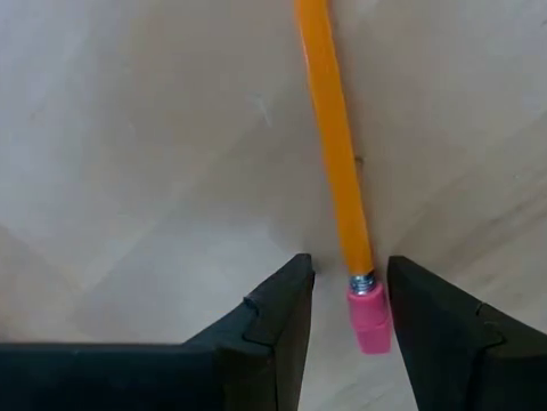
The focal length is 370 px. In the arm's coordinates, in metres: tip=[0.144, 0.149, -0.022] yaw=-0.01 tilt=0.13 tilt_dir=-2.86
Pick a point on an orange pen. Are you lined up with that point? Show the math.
Orange pen: at (365, 296)
Where the gripper would land: (358, 273)
Offset right in the image ≈ 0.002 m
Offset up in the image ≈ 0.003 m
Image right, in the arm's axes = (cos(yaw), sin(yaw)) = (cos(-0.01), sin(-0.01)) = (1.000, -0.010)
Image up, in the arm's axes = (-sin(yaw), cos(yaw)) = (0.010, 1.000)
Move = offset right × image right + offset up × image up = 0.002 × (1.000, -0.010) + 0.003 × (0.010, 1.000) = (0.002, 0.003) m
Target = tip + move = (0.144, 0.149) + (0.002, 0.003) = (0.146, 0.152) m
Distance to move = √(0.002² + 0.003²) = 0.004 m
Lined up (within 0.02 m)? 0.004 < 0.02, so yes
